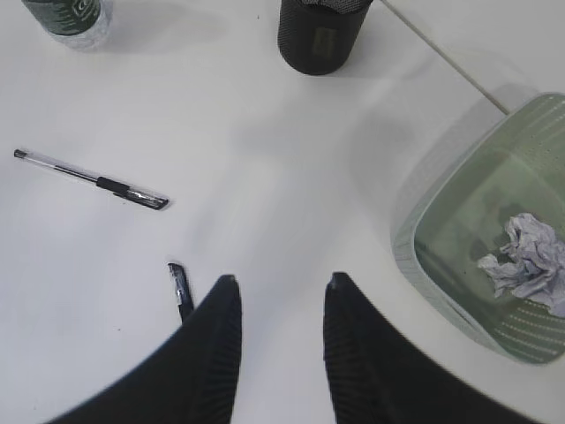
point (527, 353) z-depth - 13.8 in.
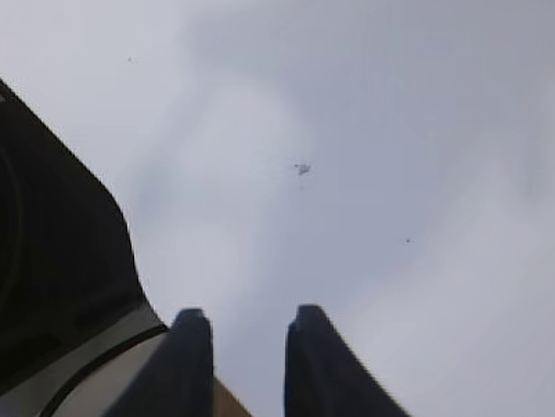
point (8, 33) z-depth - 12.5 in.
